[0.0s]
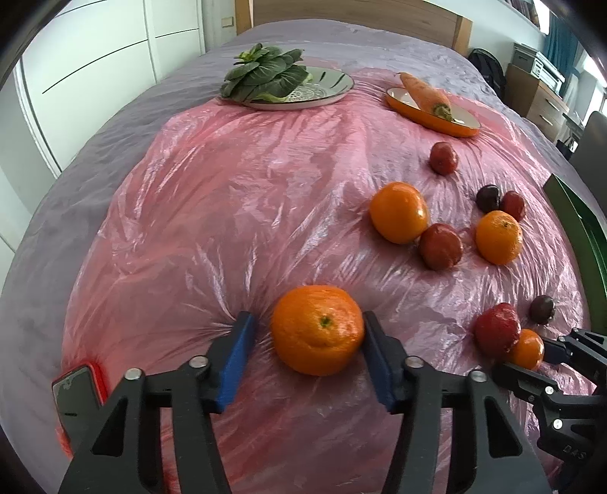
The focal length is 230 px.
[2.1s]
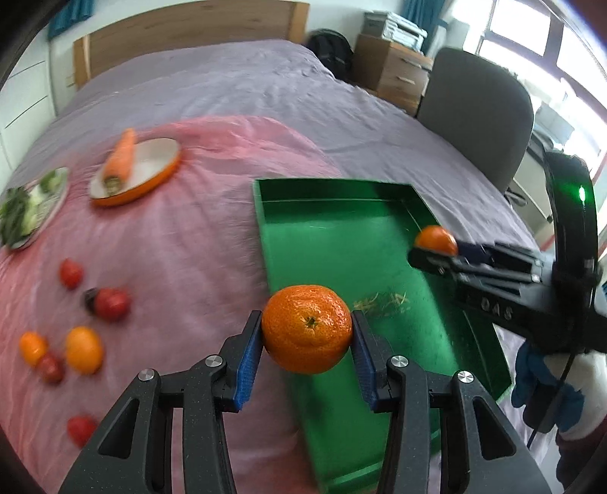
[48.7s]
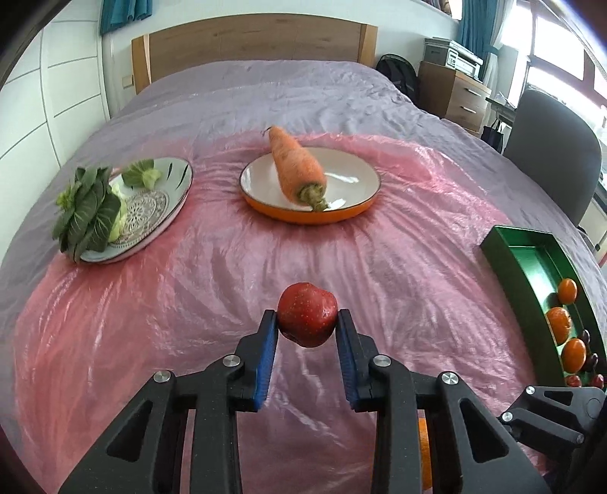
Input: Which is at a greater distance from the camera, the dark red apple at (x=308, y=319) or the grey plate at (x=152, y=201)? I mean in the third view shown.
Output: grey plate
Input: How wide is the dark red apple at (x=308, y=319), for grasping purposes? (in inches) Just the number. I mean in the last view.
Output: 1.2
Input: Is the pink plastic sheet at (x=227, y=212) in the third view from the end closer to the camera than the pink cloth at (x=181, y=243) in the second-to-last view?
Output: Yes.
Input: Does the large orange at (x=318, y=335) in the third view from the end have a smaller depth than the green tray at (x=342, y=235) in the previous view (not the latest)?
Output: Yes.
